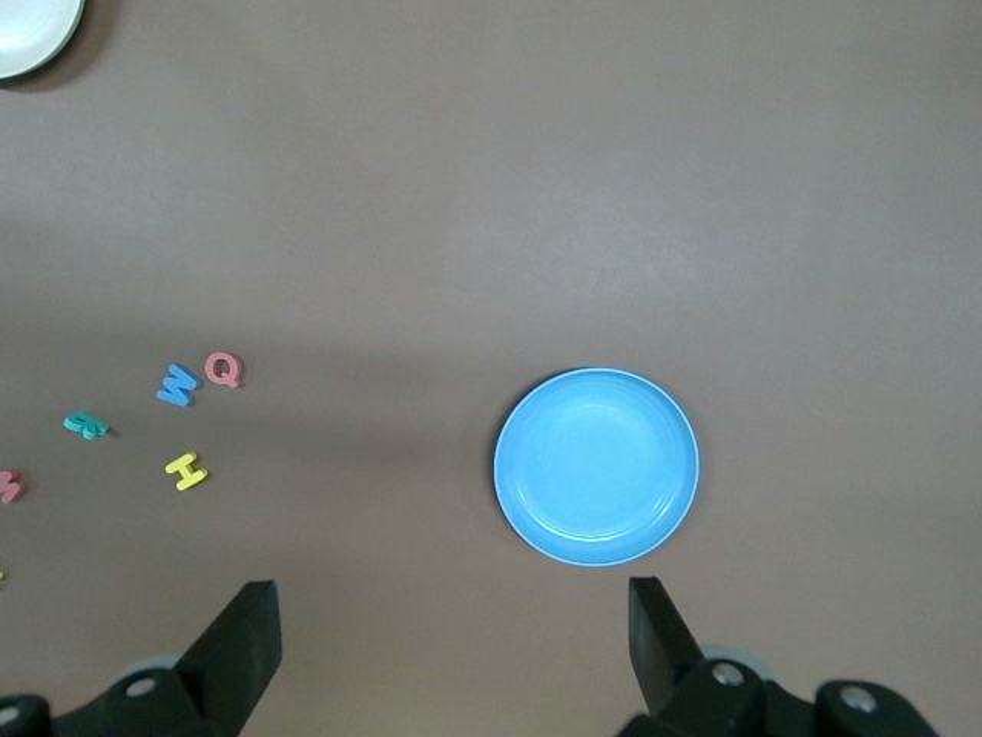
object width the blue plate: 0.197 m
measured depth of the blue plate: 0.588 m
